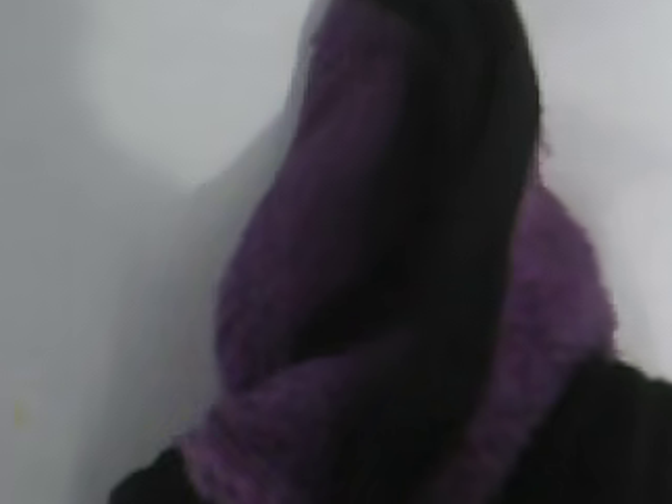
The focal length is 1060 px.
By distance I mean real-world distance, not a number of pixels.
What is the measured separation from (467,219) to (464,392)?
0.02 metres

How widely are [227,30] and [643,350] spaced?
6.7 centimetres

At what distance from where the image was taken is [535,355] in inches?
4.60

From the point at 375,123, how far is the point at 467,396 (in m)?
0.04

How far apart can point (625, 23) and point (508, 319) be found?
4.2cm

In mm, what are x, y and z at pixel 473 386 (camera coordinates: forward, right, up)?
(112, 14, -14)

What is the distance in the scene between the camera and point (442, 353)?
114mm

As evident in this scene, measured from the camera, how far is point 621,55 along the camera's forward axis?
0.440 ft

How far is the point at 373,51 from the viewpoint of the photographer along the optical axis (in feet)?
0.43

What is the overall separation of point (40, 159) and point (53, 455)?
0.133ft

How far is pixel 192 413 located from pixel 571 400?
52 millimetres

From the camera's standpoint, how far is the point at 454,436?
110mm

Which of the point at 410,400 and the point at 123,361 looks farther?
the point at 123,361

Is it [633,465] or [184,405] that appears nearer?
[633,465]

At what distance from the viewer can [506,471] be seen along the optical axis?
11.1cm

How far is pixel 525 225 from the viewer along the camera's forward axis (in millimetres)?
123

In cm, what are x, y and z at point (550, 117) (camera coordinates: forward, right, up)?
(13.5, 2.7, 1.7)

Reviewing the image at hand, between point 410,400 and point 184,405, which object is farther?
point 184,405

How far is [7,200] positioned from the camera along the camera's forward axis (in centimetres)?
14.1

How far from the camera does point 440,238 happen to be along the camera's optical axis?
12.0 cm

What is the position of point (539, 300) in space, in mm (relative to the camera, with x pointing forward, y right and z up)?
(120, 23, -5)
